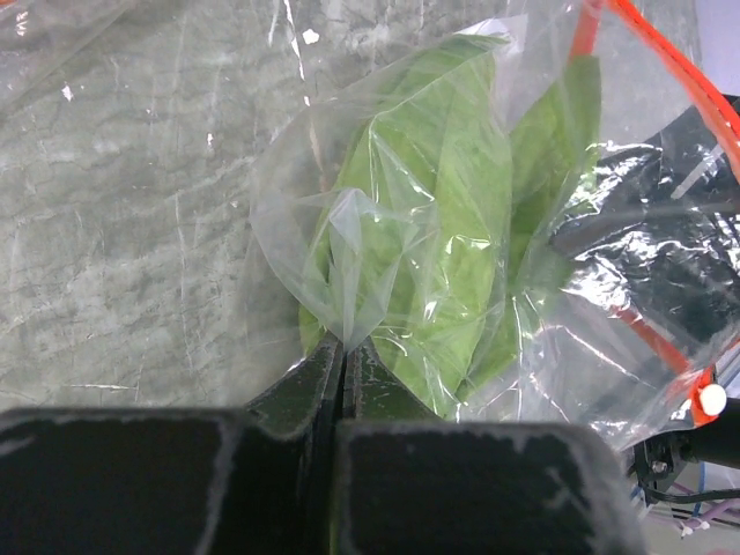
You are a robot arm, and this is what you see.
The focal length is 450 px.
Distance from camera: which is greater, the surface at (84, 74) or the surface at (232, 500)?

surface at (84, 74)

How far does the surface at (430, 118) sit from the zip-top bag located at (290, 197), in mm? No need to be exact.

80

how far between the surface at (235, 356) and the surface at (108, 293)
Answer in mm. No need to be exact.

51

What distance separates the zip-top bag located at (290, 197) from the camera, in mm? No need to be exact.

194

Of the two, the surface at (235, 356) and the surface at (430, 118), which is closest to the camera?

surface at (235, 356)

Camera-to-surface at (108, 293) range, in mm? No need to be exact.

151

